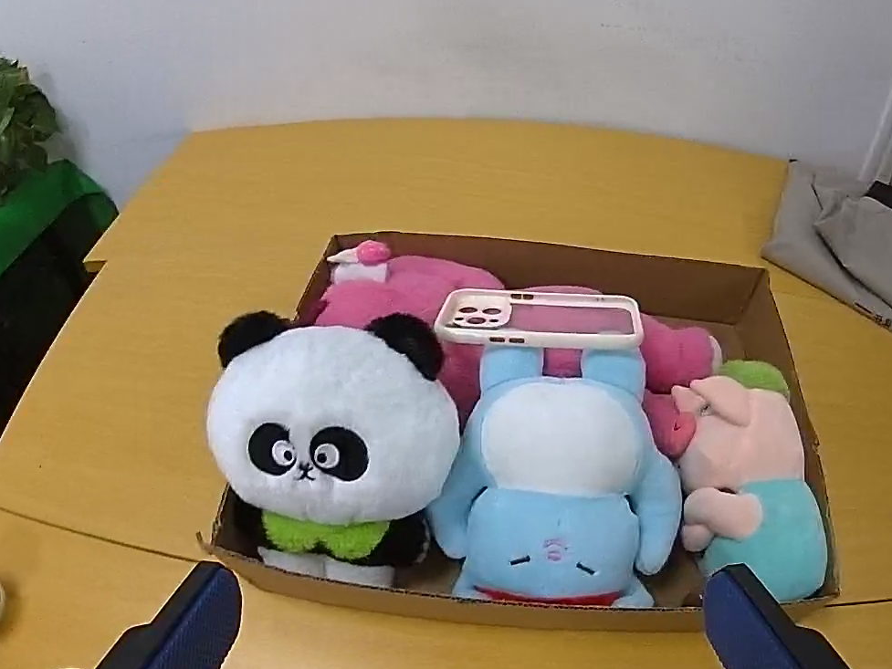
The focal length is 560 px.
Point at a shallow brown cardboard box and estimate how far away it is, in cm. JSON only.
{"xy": [535, 609], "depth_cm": 33.7}
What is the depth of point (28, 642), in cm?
36.0
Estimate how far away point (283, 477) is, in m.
0.326
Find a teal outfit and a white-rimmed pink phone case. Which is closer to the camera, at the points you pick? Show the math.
Teal outfit: at (781, 538), depth ≈ 32.5 cm
White-rimmed pink phone case: at (540, 321), depth ≈ 42.0 cm
Comparison: 32.5 < 42.0
Closer to the camera: teal outfit
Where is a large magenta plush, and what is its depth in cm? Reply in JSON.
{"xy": [416, 298], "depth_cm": 43.7}
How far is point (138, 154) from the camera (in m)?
0.948
